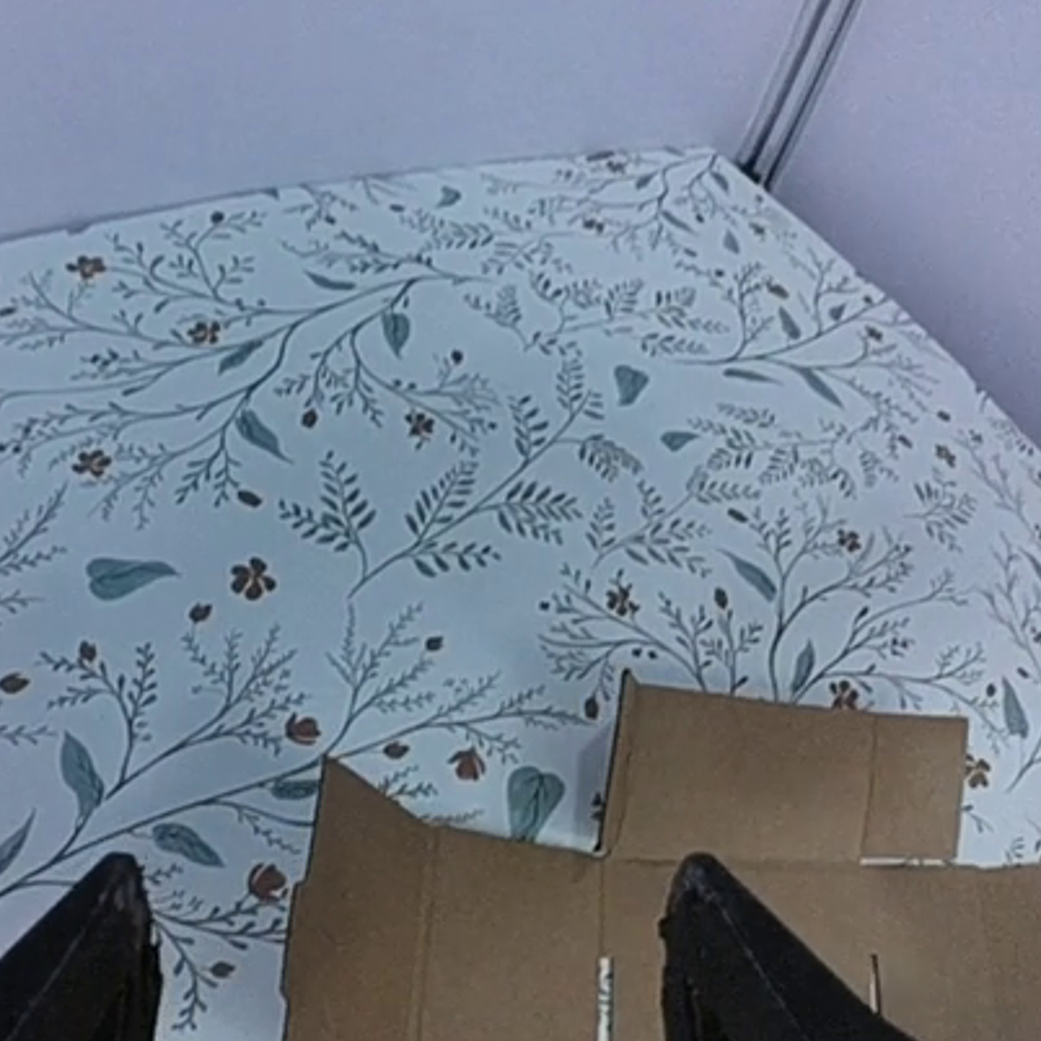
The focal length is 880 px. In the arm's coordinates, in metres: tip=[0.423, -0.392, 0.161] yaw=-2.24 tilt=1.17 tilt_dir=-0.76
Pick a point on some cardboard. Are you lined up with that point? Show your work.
Cardboard: pixel (446, 946)
Spot straight below the gripper: (282, 1017)
Gap right in the picture ≈ 0.048 m
Gap up in the picture ≈ 0.025 m
Picture right, in the arm's axes = (cos(yaw), sin(yaw)) = (cos(-2.24), sin(-2.24)) = (-0.620, -0.784)
Picture up, in the arm's axes = (-sin(yaw), cos(yaw)) = (0.784, -0.620)
Move = gap right × picture right + gap up × picture up = 0.048 × (-0.620, -0.784) + 0.025 × (0.784, -0.620) = (-0.010, -0.053) m
Target = tip + move = (0.423, -0.392) + (-0.010, -0.053) = (0.413, -0.445) m
Distance to move = √((-0.010)² + (-0.053)²) = 0.054 m
Lined up (within 0.02 m)? 0.054 ≥ 0.02, so no
